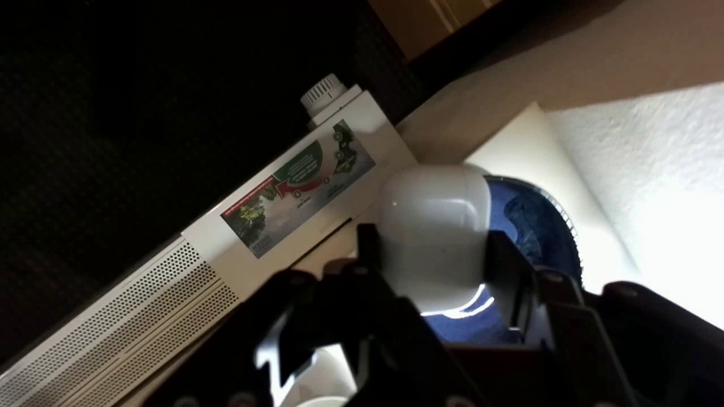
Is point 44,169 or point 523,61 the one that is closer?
point 523,61

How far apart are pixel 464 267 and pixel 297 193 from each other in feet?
1.349

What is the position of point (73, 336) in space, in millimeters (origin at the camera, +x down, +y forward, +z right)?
(161, 512, -355)

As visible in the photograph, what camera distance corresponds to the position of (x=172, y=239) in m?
0.538

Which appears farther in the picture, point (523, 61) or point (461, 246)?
point (523, 61)

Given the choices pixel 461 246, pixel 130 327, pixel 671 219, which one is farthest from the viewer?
pixel 130 327

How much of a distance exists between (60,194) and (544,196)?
1145 millimetres

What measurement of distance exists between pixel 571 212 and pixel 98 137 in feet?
3.582

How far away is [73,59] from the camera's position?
101.6 centimetres

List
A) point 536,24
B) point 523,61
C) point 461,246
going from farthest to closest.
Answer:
point 536,24, point 523,61, point 461,246

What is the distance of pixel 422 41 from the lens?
100.3 centimetres

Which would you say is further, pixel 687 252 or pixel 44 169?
pixel 44 169

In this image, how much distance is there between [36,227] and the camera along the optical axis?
105.0cm

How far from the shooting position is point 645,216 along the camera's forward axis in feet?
1.385

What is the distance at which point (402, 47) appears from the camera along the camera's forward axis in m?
1.111

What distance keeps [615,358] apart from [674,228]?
40.3 centimetres

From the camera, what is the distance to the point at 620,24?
531mm

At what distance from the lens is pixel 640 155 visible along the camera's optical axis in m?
0.370

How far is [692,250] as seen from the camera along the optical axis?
403 mm

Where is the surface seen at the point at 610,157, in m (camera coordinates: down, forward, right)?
(-0.047, 0.401, 0.240)

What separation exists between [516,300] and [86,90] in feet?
3.934

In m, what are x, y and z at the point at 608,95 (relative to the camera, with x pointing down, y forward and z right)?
(-0.098, 0.368, 0.219)

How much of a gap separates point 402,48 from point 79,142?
862mm
